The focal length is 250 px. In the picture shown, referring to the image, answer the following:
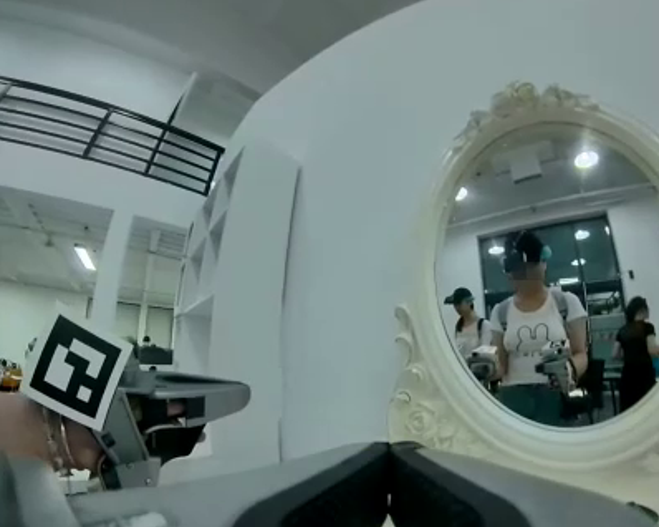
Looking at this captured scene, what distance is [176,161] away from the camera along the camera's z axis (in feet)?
10.841

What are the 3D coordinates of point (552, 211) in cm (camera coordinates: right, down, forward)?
(39.1, -11.6, 34.7)

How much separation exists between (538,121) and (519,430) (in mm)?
584

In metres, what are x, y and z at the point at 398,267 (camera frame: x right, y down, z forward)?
(0.159, 0.007, 0.573)

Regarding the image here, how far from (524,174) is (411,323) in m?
0.382

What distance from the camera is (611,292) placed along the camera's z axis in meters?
0.236

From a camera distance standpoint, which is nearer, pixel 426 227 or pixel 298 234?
pixel 426 227

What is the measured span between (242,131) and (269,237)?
2.364 metres

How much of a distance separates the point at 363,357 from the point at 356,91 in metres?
1.042

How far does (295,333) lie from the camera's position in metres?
0.844

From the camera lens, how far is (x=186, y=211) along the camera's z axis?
290.6 cm

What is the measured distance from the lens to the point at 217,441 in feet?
2.156

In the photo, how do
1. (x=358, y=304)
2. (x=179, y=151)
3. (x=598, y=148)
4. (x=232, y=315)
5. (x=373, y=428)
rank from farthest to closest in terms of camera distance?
(x=179, y=151), (x=232, y=315), (x=358, y=304), (x=373, y=428), (x=598, y=148)

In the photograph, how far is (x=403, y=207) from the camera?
0.608 metres

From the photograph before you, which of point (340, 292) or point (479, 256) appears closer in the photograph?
point (479, 256)

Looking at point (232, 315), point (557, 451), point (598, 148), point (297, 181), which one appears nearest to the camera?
point (557, 451)

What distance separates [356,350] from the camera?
23.96 inches

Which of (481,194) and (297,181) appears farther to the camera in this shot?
(297,181)

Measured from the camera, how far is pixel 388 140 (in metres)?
0.732

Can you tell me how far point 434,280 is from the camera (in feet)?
1.532

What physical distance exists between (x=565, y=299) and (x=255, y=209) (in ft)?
3.216

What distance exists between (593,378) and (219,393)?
498mm

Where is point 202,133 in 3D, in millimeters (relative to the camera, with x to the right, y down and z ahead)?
(-1955, -1992, 3694)
